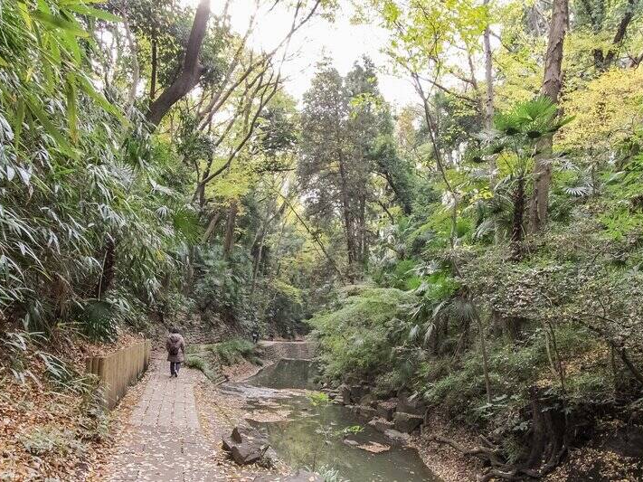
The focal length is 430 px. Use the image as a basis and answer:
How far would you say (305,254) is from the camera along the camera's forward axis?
31090mm

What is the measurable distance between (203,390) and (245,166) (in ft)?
29.9

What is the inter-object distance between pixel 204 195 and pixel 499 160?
14.9 m

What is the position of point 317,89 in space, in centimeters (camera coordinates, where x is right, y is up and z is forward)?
(-17, 697, 2003)

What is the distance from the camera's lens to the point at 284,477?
15.8ft

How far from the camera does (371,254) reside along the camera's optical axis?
71.1 ft

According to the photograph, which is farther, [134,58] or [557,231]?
[134,58]

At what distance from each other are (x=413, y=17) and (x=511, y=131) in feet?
8.11

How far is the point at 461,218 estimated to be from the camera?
9705 millimetres

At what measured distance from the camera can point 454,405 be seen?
9.37 m

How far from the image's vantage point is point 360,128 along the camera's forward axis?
794 inches

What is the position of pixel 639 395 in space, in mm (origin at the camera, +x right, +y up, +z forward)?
(4056, -1970, 5540)

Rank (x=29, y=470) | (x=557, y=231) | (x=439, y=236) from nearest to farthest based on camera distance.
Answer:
(x=29, y=470) < (x=557, y=231) < (x=439, y=236)

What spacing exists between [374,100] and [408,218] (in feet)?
34.9

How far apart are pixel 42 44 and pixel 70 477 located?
139 inches

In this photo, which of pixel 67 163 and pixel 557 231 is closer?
pixel 67 163

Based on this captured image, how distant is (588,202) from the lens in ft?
26.1

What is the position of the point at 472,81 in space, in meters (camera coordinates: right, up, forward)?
(3.86, 4.07, 11.10)

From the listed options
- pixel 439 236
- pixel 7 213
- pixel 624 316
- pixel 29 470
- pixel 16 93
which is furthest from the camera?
pixel 439 236

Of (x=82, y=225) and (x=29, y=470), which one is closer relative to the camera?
(x=29, y=470)

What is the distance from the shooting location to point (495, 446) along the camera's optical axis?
24.9 feet

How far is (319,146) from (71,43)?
18.2 meters

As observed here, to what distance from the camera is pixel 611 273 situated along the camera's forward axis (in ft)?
18.5
